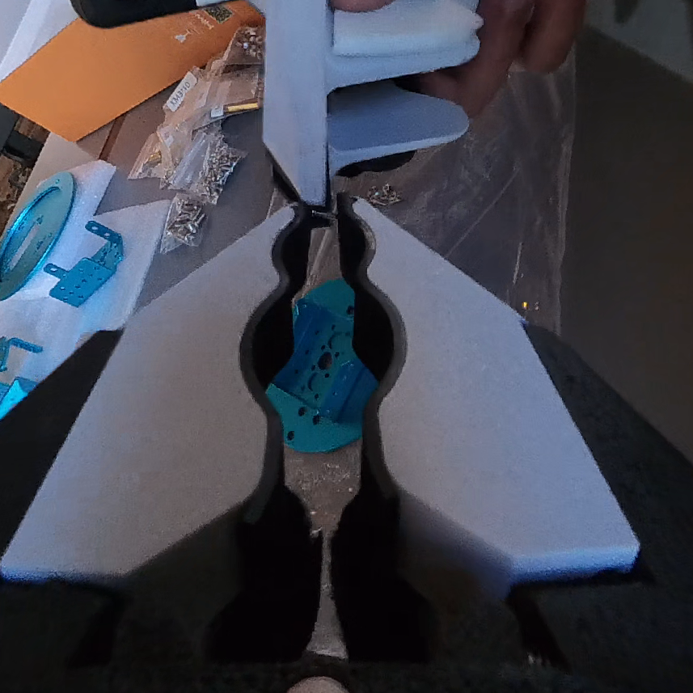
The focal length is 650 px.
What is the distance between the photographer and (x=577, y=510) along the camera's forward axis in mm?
73

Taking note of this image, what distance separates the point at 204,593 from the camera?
0.072 m

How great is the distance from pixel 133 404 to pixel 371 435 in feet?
0.099

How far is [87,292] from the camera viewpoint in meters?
0.448

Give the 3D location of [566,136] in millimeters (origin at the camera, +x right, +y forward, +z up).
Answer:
(87, 250, 84)

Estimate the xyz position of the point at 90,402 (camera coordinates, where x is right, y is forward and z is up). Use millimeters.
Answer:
(-33, 84, -6)

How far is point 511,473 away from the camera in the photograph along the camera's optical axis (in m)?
0.077

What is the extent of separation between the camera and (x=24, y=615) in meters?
0.063

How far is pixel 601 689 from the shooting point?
0.183ft

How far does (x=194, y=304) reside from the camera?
0.100 metres

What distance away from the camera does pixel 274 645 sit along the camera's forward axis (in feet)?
0.830

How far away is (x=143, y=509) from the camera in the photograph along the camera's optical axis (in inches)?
2.83

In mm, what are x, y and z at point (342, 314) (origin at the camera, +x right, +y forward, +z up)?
(-2, 294, 16)
